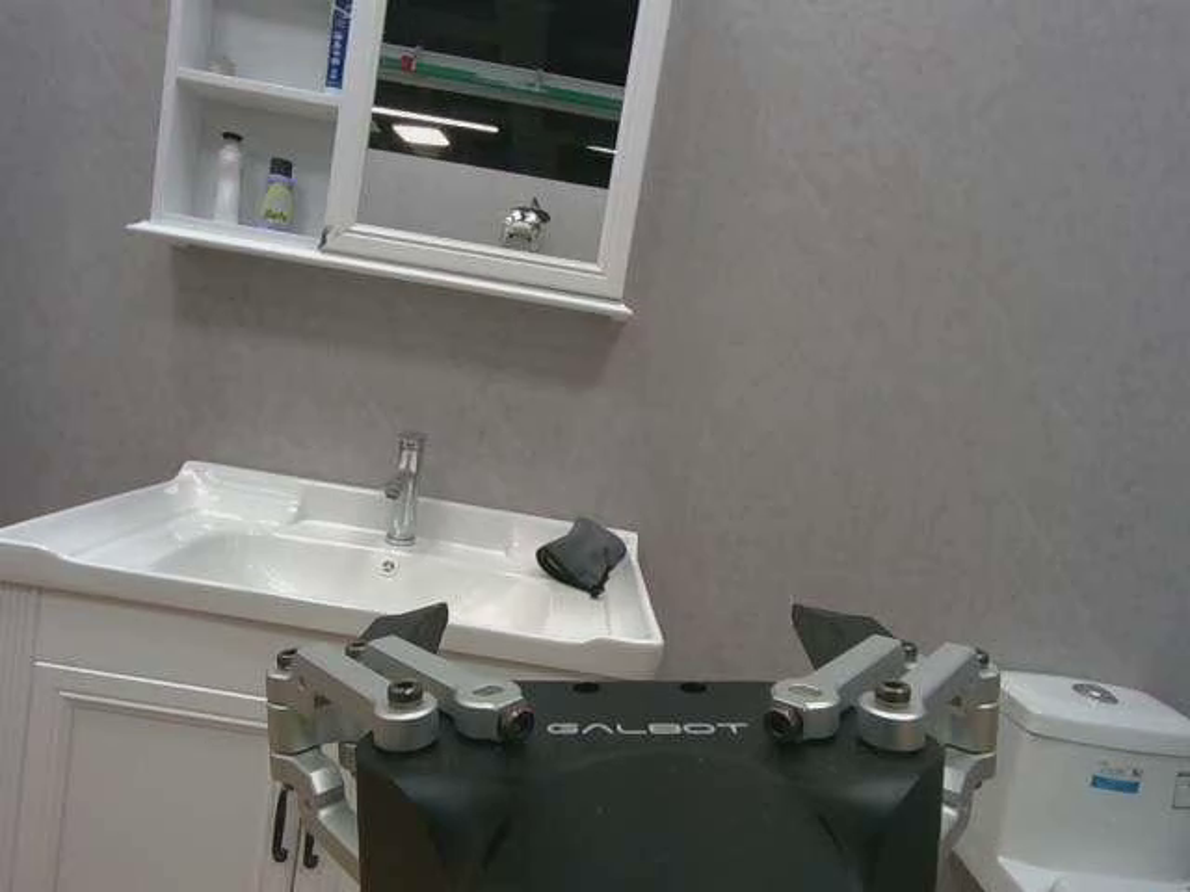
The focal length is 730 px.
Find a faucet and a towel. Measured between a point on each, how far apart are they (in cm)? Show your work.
Faucet: at (406, 485), depth ~ 112.6 cm
Towel: at (584, 552), depth ~ 108.1 cm
Offset in the image plane ~ 29.5 cm
Depth offset = 112.6 - 108.1 = 4.5 cm
Straight-line distance = sqrt(offset in the image plane**2 + depth offset**2) = sqrt(29.5**2 + 4.5**2) = 29.8 cm
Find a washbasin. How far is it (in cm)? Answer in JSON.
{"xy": [224, 539], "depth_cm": 109.7}
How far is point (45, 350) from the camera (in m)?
1.23
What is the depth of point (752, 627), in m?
1.22
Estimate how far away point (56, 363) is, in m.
1.23
